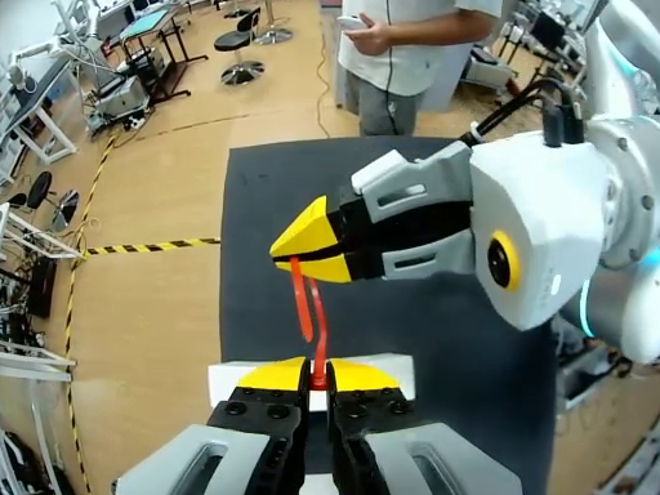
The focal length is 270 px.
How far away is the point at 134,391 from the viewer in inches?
40.62

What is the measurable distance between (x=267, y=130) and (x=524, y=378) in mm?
1741

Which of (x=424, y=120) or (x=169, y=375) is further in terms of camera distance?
(x=424, y=120)

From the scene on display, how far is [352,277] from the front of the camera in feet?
0.553

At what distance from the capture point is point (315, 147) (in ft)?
1.924

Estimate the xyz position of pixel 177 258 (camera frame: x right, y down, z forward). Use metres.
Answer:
(-0.809, 0.061, 1.290)

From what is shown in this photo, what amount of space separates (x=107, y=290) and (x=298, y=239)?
1690 mm

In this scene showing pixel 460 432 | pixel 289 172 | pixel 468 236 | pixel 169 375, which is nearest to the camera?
pixel 468 236

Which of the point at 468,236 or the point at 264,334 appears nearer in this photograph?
the point at 468,236

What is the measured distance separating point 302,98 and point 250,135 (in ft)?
1.549

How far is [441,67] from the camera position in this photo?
51.61 inches

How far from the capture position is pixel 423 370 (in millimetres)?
429

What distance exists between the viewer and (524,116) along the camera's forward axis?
1.798m

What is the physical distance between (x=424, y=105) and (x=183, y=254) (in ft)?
5.912

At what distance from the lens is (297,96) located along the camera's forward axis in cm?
170.6

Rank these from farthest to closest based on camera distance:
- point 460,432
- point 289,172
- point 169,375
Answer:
1. point 169,375
2. point 289,172
3. point 460,432

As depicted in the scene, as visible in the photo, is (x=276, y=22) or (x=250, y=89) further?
(x=276, y=22)

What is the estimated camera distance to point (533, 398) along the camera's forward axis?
393 millimetres

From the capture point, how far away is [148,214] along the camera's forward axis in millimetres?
1378

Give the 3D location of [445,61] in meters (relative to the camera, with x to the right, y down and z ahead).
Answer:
(0.708, -1.120, 1.260)

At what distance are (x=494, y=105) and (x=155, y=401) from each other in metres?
3.169

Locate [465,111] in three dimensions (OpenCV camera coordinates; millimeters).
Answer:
(1059, -1042, 1732)

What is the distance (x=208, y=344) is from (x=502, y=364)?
3.909ft
